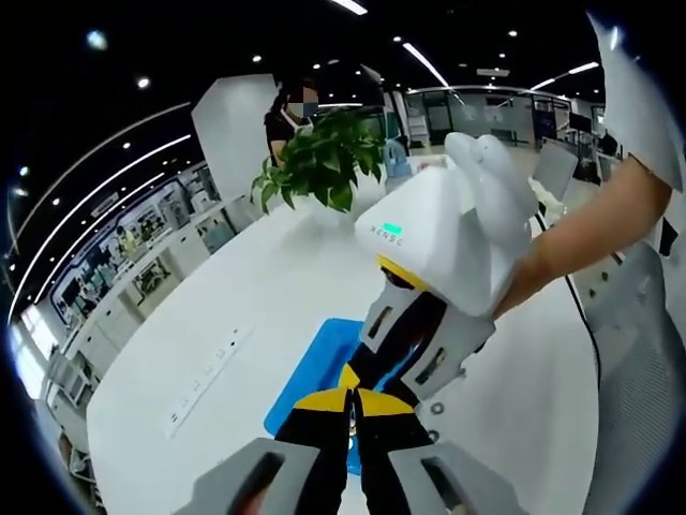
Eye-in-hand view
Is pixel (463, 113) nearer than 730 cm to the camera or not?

yes

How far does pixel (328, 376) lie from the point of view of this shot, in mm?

about 282 mm

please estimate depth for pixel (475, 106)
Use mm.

about 3659 mm

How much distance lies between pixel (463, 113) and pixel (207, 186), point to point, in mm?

about 5805 mm

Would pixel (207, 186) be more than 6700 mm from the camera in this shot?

no

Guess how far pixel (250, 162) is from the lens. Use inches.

about 97.8 in

